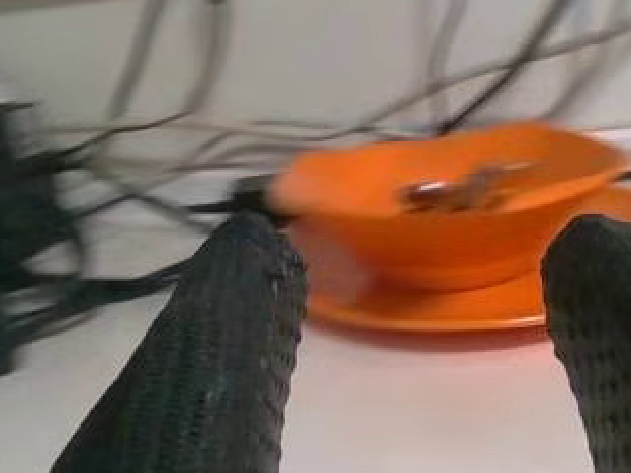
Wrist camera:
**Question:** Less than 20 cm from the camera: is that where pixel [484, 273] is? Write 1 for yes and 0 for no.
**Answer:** 0

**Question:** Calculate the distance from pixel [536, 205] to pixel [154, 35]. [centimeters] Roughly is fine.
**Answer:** 37 cm

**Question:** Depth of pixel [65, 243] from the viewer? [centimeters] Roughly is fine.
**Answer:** 62 cm

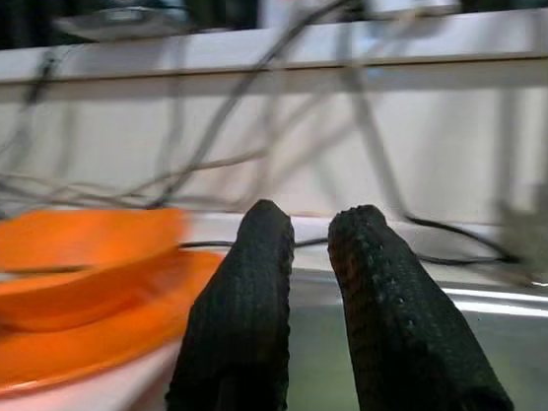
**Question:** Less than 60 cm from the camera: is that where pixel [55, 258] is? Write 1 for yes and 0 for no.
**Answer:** 1

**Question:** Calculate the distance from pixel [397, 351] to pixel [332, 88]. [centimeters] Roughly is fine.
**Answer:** 38 cm

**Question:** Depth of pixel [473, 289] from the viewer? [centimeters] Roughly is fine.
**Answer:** 34 cm

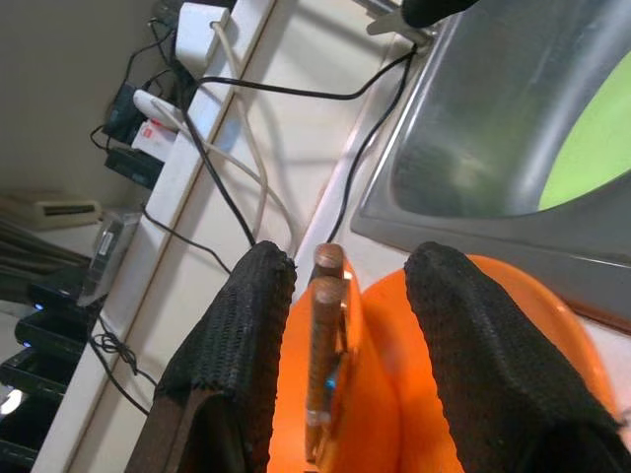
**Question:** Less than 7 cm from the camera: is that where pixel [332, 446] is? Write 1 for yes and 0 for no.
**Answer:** 0

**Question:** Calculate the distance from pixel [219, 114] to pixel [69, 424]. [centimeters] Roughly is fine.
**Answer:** 45 cm

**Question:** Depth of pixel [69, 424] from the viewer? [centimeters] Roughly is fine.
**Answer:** 53 cm

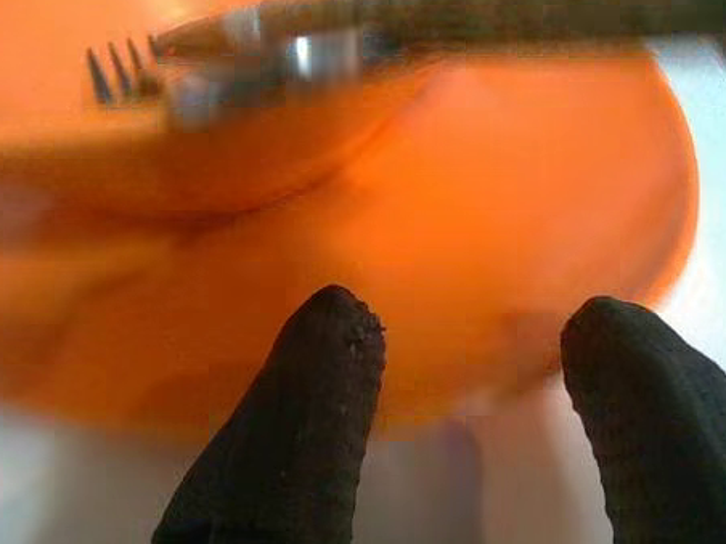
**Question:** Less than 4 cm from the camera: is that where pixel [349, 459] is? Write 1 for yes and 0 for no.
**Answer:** 0

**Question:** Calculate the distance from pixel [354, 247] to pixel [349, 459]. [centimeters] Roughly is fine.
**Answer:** 7 cm

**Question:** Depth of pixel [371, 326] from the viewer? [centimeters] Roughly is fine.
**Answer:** 10 cm

